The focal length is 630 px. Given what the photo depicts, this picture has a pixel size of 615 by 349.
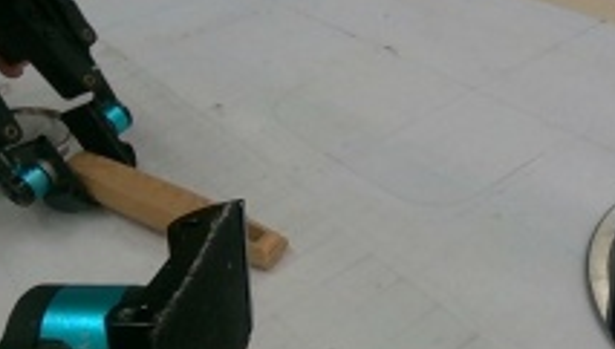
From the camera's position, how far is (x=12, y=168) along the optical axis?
0.904 feet

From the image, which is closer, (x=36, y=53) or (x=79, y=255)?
(x=79, y=255)

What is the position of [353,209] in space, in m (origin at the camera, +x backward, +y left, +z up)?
(-0.283, -0.021, -0.016)

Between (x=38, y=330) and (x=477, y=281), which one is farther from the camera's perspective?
(x=477, y=281)

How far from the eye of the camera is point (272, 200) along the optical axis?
295 millimetres

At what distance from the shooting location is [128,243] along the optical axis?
0.28 m

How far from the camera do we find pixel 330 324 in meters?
0.23

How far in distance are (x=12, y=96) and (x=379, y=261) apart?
0.28m

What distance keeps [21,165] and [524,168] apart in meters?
0.22

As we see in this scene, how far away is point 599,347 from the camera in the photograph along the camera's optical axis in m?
0.20

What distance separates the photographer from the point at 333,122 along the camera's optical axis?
1.131 feet

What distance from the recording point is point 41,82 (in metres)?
0.43

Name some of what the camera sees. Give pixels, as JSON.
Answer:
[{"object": "handle", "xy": [174, 206]}]

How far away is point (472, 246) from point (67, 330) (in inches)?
7.97

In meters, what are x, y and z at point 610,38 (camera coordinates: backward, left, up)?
(-0.389, -0.193, 0.086)

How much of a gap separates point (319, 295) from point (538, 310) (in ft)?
0.27

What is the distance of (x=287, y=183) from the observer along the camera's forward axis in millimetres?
305
